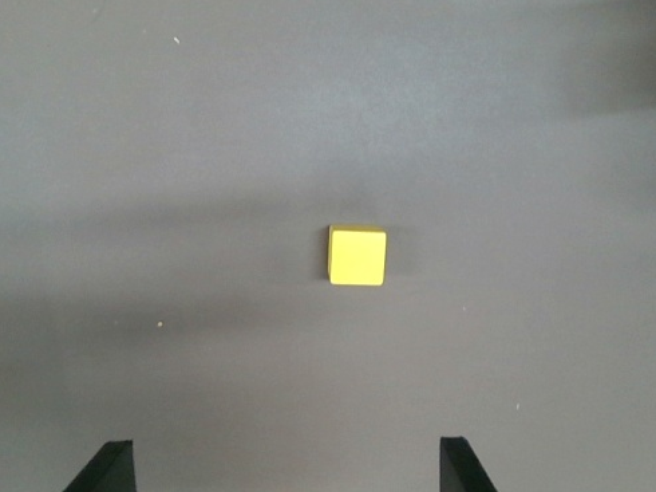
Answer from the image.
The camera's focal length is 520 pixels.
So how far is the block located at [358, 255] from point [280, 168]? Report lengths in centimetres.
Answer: approximately 11.4 cm
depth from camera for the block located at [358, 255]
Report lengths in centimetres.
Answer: approximately 47.8 cm
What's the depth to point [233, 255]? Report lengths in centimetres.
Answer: approximately 51.7 cm
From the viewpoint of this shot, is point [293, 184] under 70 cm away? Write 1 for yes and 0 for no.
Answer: 1
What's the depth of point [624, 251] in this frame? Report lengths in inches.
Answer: approximately 20.8 in
